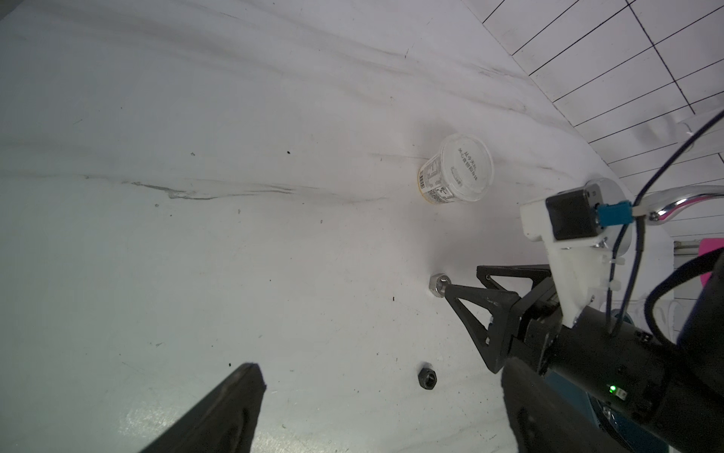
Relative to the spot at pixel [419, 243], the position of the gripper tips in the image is lower.
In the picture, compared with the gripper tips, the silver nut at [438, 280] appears higher.
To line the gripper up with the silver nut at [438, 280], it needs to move 3.0in right.
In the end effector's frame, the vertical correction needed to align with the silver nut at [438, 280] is 4.0in down.
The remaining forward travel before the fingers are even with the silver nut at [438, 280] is 7.1in.
